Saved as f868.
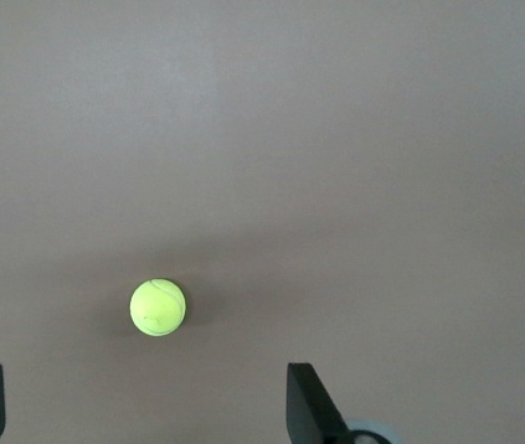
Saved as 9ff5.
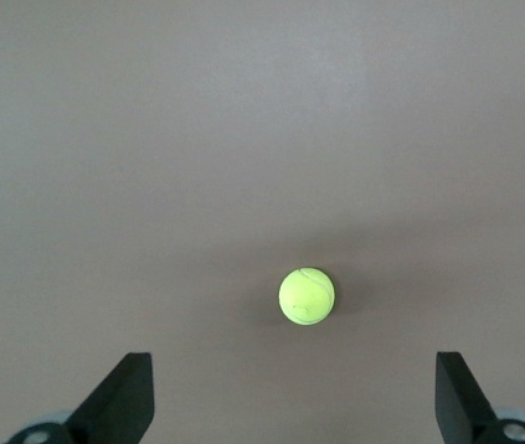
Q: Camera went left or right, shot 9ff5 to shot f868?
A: right
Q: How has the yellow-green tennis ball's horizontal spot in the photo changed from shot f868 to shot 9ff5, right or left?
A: right
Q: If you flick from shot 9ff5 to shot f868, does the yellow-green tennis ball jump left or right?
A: left
